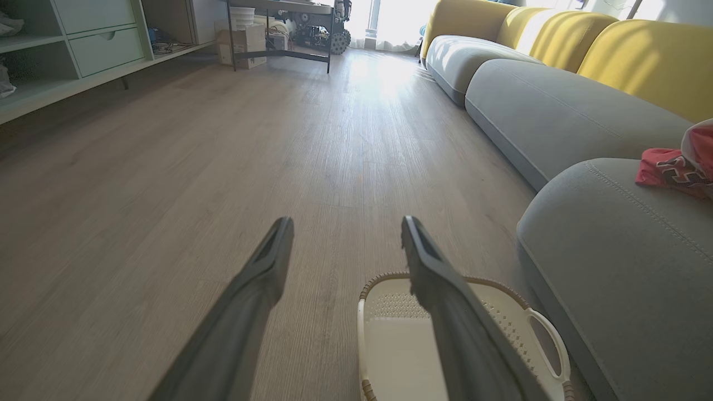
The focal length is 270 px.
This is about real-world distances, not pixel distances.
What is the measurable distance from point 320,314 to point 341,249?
0.614 feet

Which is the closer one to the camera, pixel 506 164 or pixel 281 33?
pixel 506 164

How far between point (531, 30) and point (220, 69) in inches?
93.69

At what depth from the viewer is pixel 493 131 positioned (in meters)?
1.329

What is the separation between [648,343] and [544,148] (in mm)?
753

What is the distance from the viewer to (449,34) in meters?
2.614

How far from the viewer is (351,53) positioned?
3214 millimetres

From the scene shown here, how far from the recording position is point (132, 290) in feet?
1.863

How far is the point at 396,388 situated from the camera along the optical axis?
0.417 m

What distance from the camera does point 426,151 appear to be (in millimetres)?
1263

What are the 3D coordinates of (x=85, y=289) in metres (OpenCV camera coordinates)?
(-0.575, 0.209, 0.556)

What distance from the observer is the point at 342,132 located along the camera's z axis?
4.367 feet

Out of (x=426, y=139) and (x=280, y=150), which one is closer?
(x=280, y=150)

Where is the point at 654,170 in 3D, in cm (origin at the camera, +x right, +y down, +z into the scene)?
(50.6, -3.7, 43.1)

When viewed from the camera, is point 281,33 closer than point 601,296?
No

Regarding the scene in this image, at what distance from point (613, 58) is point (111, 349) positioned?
7.176 feet

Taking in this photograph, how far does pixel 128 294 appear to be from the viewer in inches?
22.00

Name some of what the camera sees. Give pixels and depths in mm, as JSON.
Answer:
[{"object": "basket", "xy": [534, 319], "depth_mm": 436}]
